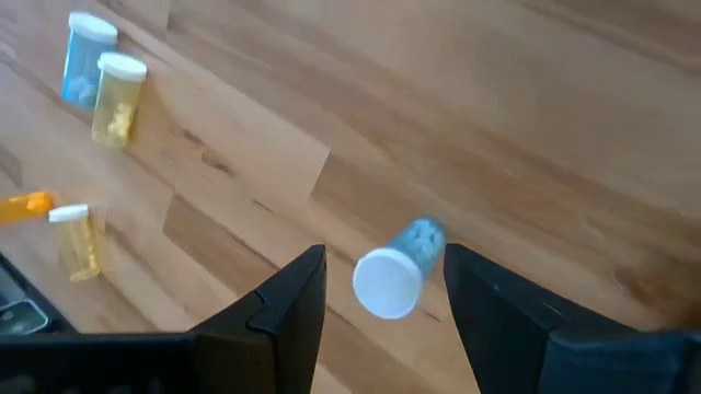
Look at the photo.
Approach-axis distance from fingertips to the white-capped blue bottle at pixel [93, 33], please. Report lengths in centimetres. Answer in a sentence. Along where the gripper points, the separation between its tips and the white-capped blue bottle at pixel [93, 33] is 17 centimetres.
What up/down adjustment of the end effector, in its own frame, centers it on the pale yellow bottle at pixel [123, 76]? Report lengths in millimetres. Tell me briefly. It's 49 millimetres up in the gripper's frame.
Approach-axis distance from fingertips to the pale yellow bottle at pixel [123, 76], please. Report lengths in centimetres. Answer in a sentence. Along where the gripper points, the separation between its tips and the pale yellow bottle at pixel [123, 76] is 15 centimetres.
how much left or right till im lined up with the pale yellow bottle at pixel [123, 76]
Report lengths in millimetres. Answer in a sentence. The side-to-side move that centers the gripper on the pale yellow bottle at pixel [123, 76] is 168 millimetres left.
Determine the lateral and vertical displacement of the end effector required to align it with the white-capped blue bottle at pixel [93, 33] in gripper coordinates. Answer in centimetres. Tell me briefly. Move 19 centimetres left and 8 centimetres up.
